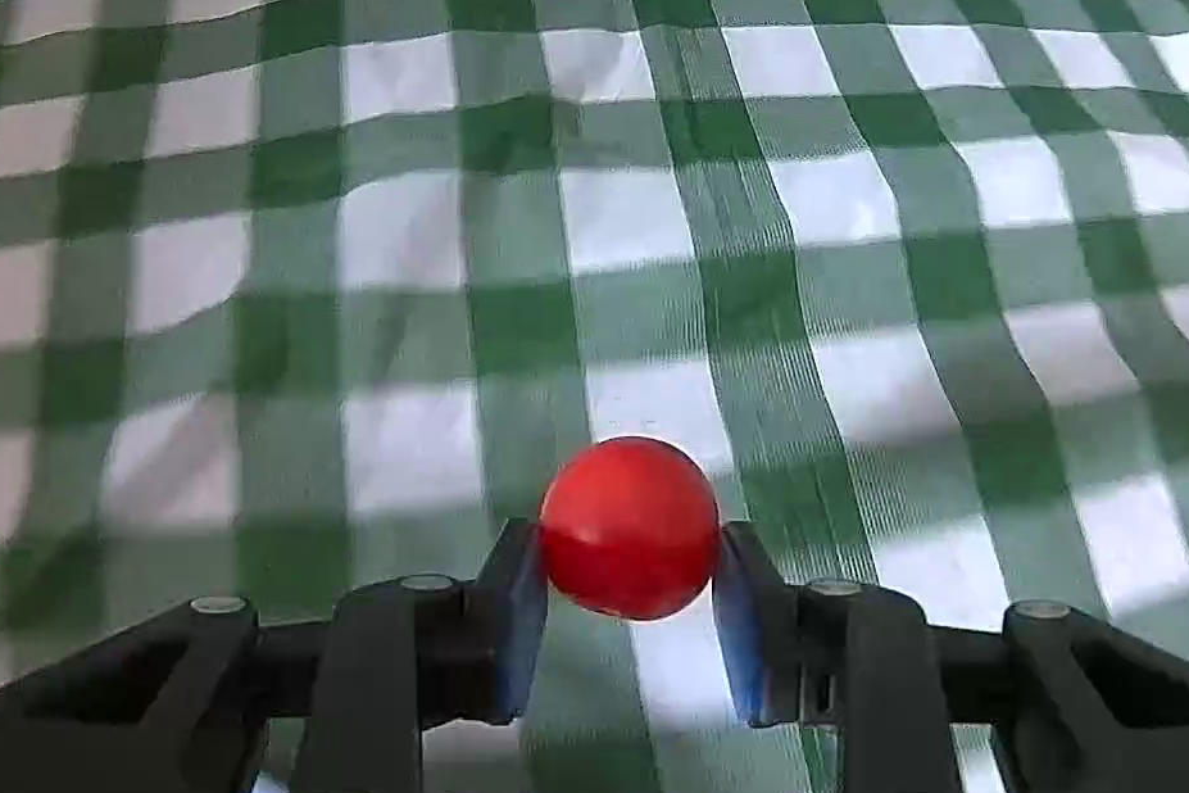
The small red round fruit width in inches? 1 in
Depth estimate for the green-and-white checked cloth, please. (Unit: inches) 12 in
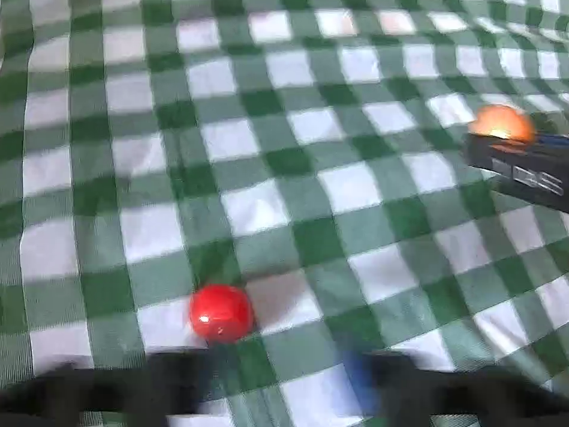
Depth estimate for the green-and-white checked cloth, please. (Unit: inches) 12 in
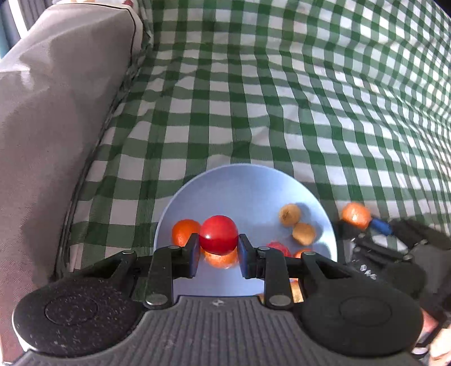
Depth estimate for the small red round fruit at pixel (218, 234), please. (Unit: inches) 5 in
